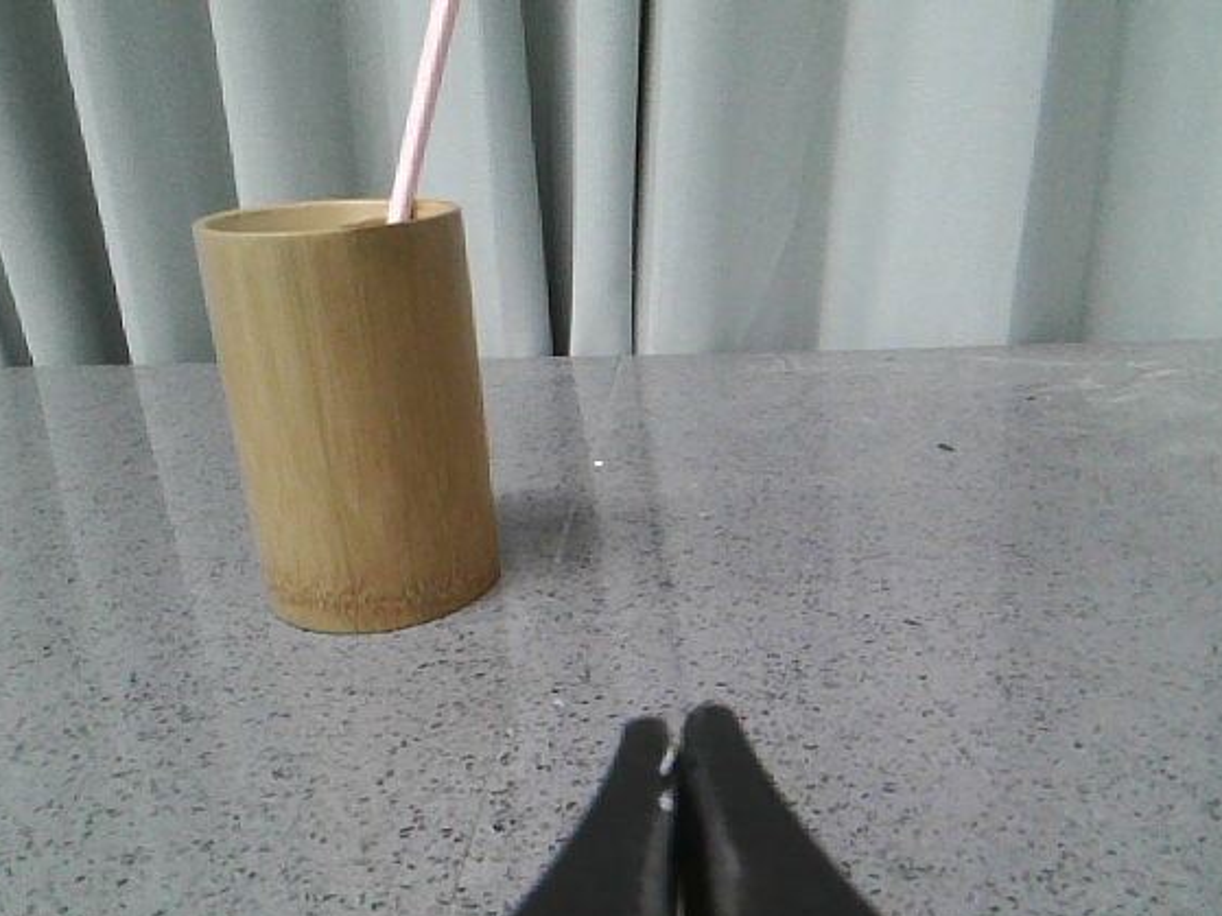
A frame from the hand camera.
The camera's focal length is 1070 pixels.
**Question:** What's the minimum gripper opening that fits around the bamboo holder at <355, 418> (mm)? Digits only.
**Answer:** 75

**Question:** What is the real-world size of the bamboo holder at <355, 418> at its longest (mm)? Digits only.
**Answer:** 148

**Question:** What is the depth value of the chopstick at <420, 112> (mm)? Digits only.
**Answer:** 368

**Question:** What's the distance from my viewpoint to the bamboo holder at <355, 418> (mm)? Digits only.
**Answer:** 320

